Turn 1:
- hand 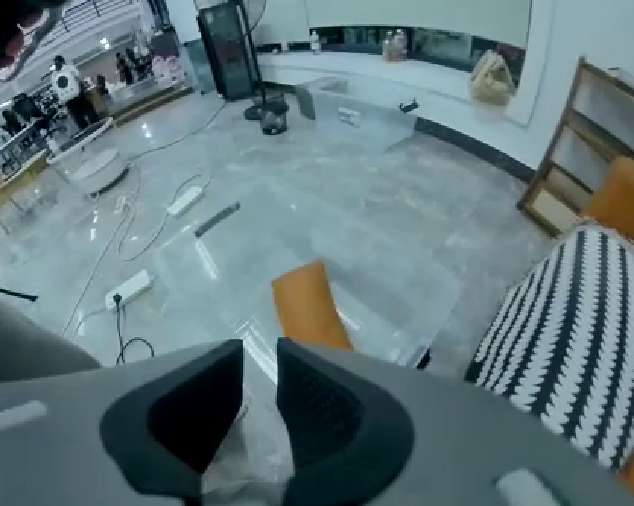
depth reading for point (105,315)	27.7 inches
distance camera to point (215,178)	48.6 inches
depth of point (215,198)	44.0 inches
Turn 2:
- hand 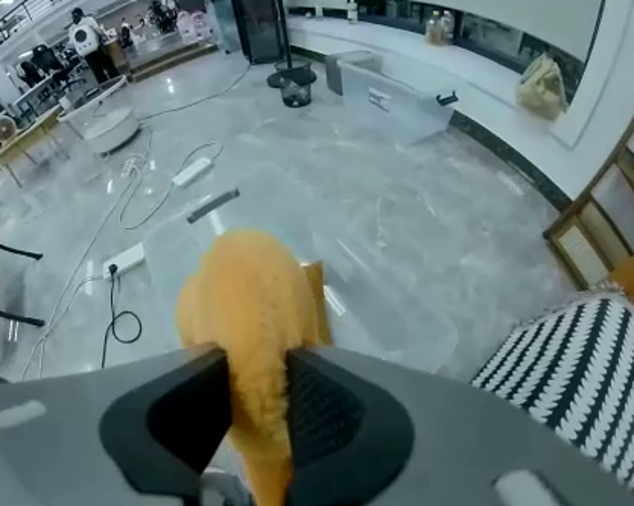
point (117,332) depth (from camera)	24.6 inches
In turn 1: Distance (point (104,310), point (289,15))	111.4 inches
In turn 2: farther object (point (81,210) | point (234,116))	Point (234,116)
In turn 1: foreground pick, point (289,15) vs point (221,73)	Point (289,15)
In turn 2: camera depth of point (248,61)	80.3 inches
